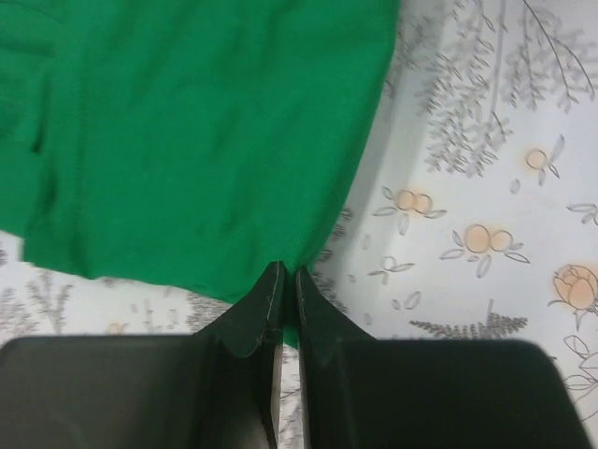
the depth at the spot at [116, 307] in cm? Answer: 22.3
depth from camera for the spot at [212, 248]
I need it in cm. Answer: 19.7
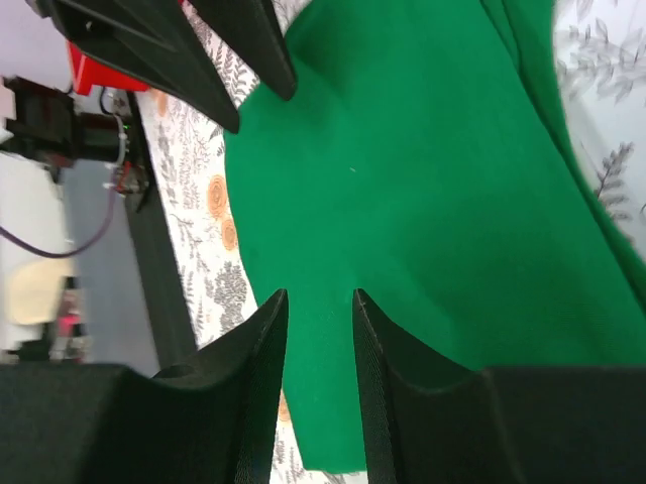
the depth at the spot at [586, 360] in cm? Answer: 13.5
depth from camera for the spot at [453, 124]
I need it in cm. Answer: 16.7
